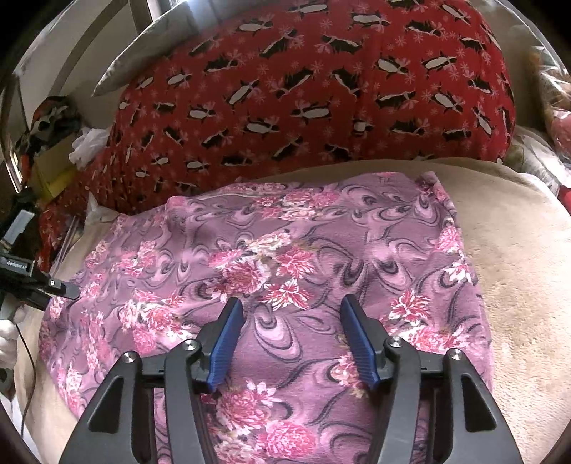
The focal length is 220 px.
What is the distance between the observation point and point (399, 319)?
0.308 feet

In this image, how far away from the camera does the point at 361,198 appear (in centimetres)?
16.3

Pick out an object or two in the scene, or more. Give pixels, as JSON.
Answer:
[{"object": "beige blanket", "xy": [518, 268]}, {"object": "grey pillow", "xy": [143, 54]}]

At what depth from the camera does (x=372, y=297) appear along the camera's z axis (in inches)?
4.24

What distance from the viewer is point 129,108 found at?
11.35 inches

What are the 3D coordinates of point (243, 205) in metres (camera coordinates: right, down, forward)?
(-0.041, -0.033, 0.197)

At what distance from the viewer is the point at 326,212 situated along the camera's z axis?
16.2 centimetres

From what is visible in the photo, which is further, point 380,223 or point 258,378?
point 380,223

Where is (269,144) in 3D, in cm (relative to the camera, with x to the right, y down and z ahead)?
(-2.9, -15.0, 31.5)

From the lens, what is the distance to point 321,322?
104 millimetres

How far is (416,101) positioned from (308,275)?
0.287 meters

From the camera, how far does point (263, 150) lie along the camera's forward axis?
1.063 ft

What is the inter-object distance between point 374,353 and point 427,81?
12.96 inches

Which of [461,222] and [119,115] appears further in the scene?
[119,115]

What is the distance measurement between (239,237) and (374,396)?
5.37 inches

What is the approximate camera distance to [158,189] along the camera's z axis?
1.344 feet

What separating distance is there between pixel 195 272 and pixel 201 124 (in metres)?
0.274

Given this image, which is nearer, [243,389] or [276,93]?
[243,389]
